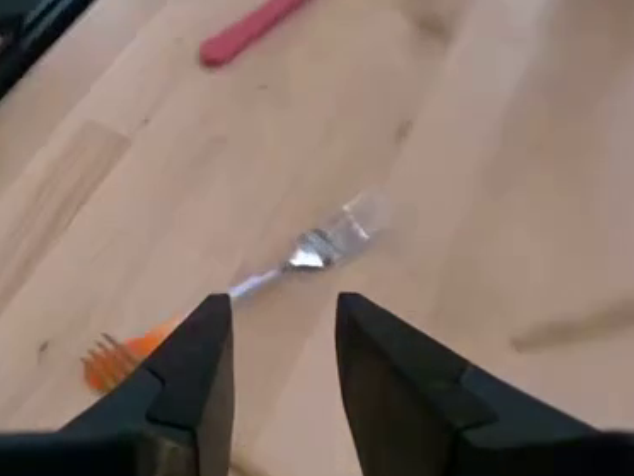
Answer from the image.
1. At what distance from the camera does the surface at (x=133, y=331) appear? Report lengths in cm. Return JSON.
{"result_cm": 26.4}
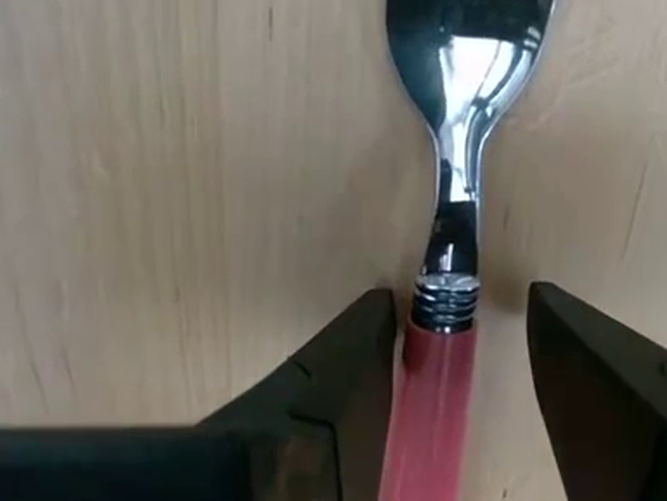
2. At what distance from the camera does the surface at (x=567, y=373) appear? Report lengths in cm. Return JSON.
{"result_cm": 8.2}
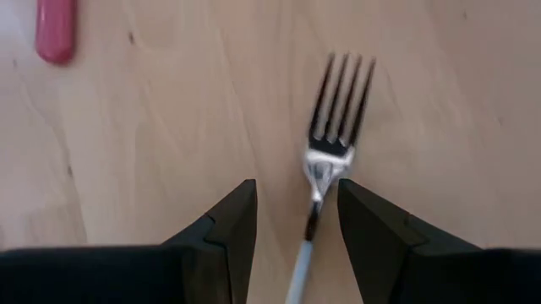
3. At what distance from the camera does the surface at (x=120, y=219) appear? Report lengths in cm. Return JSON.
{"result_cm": 13.2}
